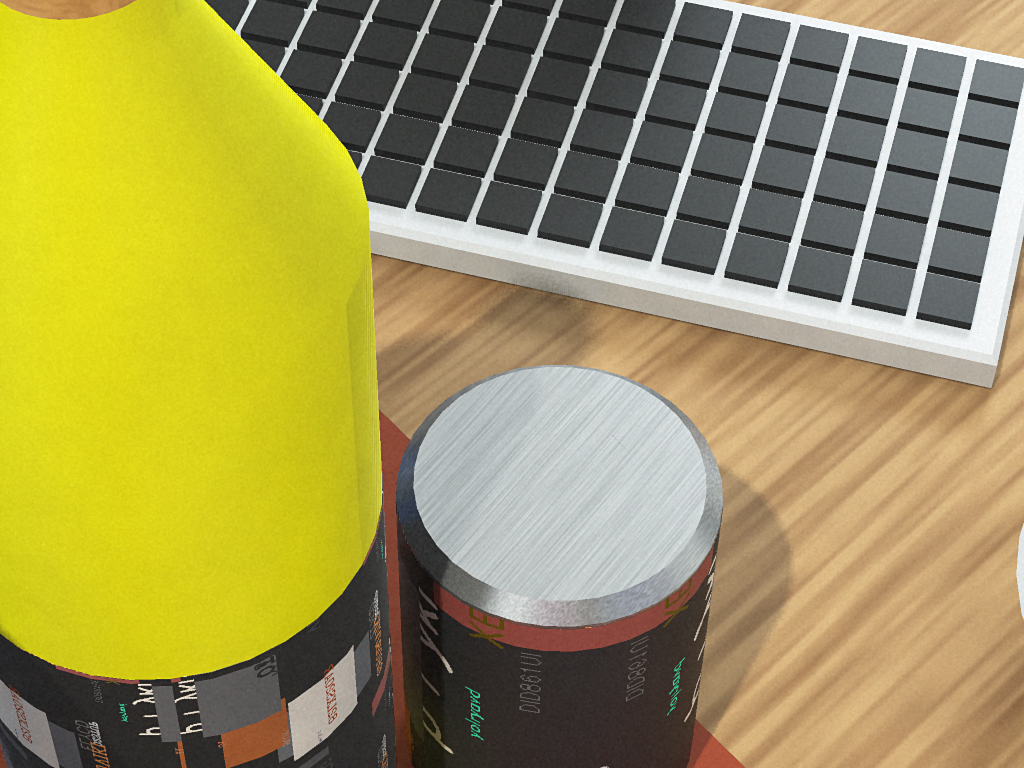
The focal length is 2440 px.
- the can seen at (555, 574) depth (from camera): 21.0 in.
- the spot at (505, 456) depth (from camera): 21.8 in.
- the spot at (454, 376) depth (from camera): 28.0 in.
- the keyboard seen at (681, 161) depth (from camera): 29.3 in.
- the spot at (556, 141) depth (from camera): 29.5 in.
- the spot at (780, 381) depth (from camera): 28.0 in.
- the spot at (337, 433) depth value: 17.3 in.
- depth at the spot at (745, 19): 30.9 in.
